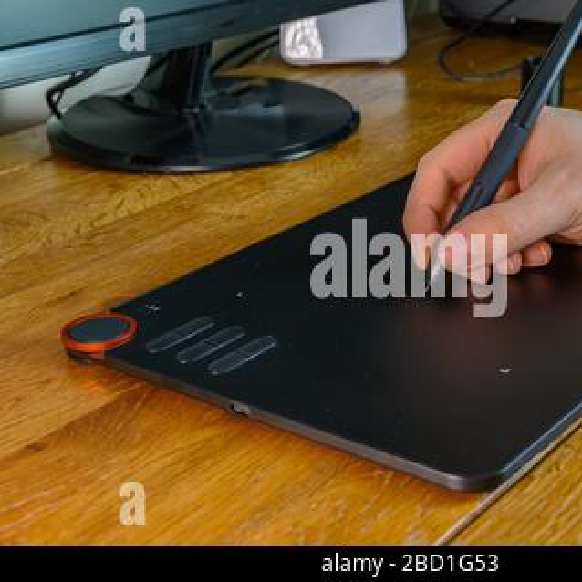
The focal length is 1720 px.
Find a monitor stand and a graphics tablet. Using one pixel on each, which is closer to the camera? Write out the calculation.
Monitor stand: at (201, 121), depth ~ 107.8 cm
Graphics tablet: at (409, 347), depth ~ 74.5 cm
Depths: 74.5 < 107.8
Closer to the camera: graphics tablet
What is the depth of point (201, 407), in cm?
72.5
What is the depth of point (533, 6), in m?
1.291
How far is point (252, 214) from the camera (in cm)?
93.4
